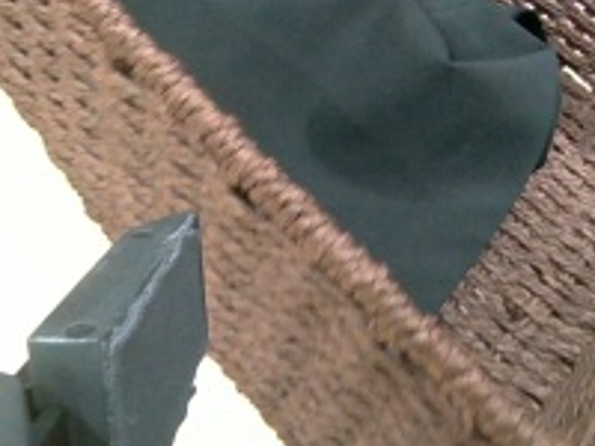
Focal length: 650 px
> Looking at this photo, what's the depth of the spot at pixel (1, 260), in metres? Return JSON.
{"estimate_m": 0.263}
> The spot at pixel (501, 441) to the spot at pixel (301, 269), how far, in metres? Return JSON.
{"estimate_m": 0.058}
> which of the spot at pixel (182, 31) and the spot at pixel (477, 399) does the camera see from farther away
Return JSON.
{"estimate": "spot at pixel (182, 31)"}
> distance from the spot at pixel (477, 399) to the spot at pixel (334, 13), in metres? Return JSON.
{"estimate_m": 0.169}
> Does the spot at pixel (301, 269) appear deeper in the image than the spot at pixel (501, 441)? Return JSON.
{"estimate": true}
